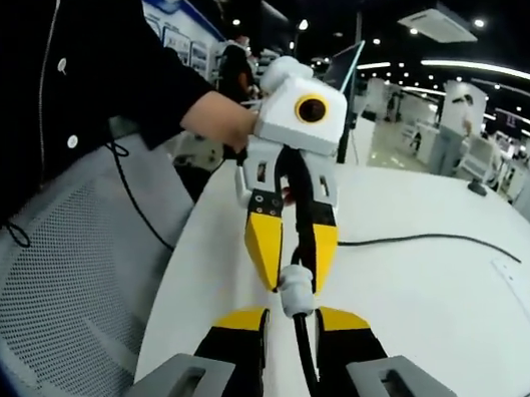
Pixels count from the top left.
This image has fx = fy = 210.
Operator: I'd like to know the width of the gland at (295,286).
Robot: 1.9 cm
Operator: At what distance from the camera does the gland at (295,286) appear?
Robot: 12.0 cm
